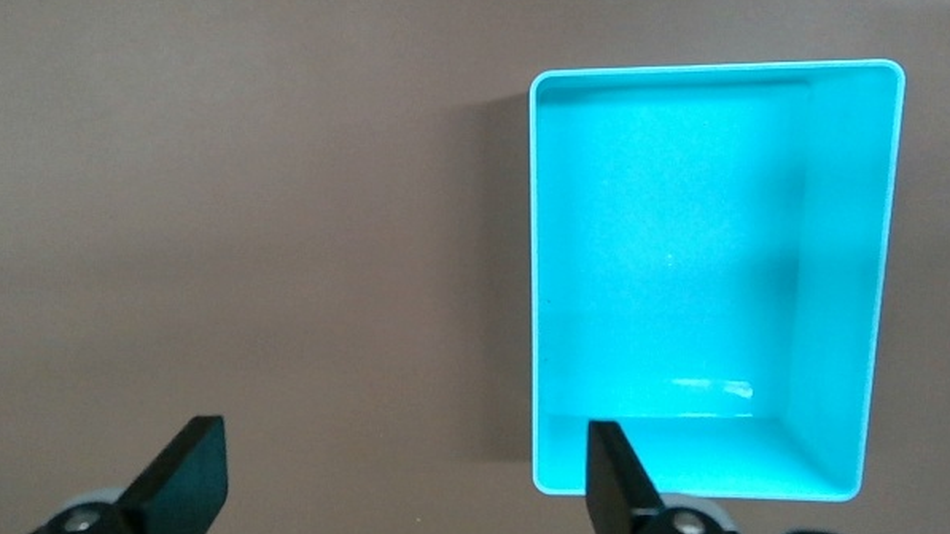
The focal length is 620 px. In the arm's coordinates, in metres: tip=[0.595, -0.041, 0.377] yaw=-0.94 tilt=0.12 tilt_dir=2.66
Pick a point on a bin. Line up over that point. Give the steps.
Bin: at (856, 272)
Spot straight below the gripper: (482, 206)
Gap right in the image ≈ 0.272 m
Gap up in the image ≈ -0.036 m
Image right, in the arm's axes = (cos(yaw), sin(yaw)) = (cos(-0.94), sin(-0.94)) = (0.590, -0.808)
Image up, in the arm's axes = (-sin(yaw), cos(yaw)) = (0.808, 0.590)
Move = gap right × image right + gap up × image up = 0.272 × (0.590, -0.808) + (-0.036) × (0.808, 0.590) = (0.131, -0.241) m
New position = tip + move = (0.595, -0.041) + (0.131, -0.241) = (0.726, -0.282) m
Distance to move = √(0.131² + (-0.241)²) = 0.274 m
Lined up before moving (within 0.02 m)? 0.274 ≥ 0.02, so no
